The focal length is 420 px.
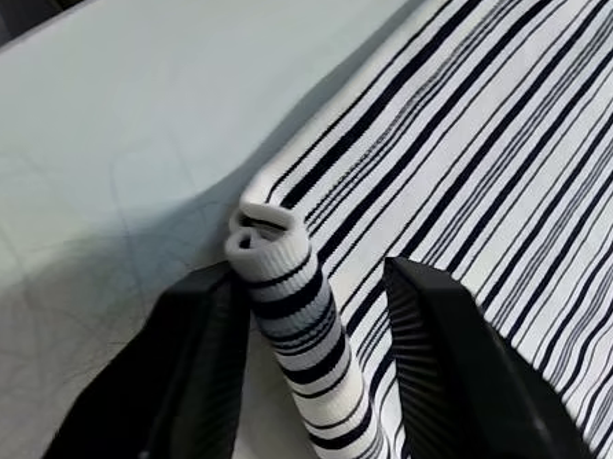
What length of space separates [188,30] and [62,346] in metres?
0.080

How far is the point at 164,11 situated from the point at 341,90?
49 mm

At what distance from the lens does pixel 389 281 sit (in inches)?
3.80

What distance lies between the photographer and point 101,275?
97 millimetres

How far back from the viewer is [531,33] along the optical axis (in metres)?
0.156

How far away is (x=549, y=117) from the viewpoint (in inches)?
6.44

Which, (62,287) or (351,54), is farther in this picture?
(351,54)

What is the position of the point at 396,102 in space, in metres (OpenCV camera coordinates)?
(0.028, -0.039, 0.129)

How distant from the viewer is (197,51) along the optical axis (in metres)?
0.108

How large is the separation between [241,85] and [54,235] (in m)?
0.057

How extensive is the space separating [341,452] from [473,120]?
115 millimetres

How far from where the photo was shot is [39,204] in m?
0.093

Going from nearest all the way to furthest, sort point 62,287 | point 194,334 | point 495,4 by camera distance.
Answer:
point 194,334 → point 62,287 → point 495,4

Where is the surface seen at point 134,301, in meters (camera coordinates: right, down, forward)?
(-0.040, 0.017, 0.099)

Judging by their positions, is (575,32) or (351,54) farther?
(575,32)

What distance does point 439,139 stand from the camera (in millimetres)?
137

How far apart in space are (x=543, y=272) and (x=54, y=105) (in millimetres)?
173

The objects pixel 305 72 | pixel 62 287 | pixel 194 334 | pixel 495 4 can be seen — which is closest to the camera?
pixel 194 334

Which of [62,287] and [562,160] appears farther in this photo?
[562,160]

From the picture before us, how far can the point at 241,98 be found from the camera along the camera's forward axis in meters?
0.111

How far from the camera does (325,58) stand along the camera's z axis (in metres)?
0.121

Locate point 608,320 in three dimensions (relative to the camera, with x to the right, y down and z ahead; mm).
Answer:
(140, 42, 187)

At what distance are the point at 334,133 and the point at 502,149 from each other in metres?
0.072
